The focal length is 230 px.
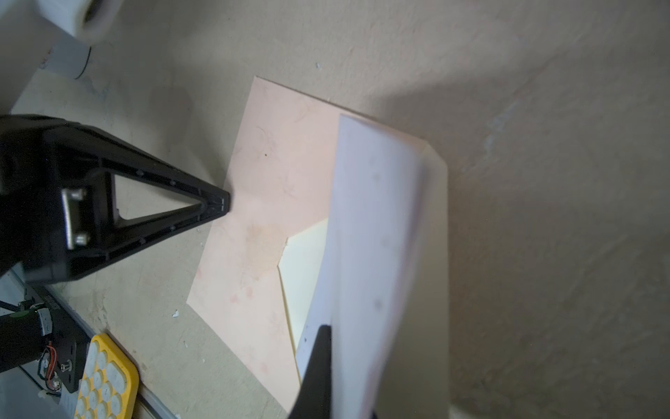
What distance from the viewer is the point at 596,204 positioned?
0.257 feet

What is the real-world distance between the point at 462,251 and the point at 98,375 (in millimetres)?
346

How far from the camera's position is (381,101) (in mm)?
110

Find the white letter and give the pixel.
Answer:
(369, 225)

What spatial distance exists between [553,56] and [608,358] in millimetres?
97

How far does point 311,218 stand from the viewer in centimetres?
12.9

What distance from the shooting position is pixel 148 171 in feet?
0.404

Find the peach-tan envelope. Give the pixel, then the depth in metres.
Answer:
(268, 203), 0.143 metres

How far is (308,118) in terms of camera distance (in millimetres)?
128

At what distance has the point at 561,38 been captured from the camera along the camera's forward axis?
8.1 centimetres

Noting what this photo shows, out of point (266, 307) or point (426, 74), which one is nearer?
point (426, 74)

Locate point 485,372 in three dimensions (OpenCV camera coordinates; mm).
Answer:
(62, 62, 94)

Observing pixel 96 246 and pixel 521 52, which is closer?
pixel 521 52

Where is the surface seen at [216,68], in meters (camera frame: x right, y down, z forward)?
(-0.079, -0.088, 0.162)

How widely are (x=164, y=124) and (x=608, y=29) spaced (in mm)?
253

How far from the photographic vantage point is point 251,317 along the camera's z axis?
152 mm

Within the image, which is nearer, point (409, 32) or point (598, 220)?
point (598, 220)

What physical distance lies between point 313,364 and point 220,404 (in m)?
0.152

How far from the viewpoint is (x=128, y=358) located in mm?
229
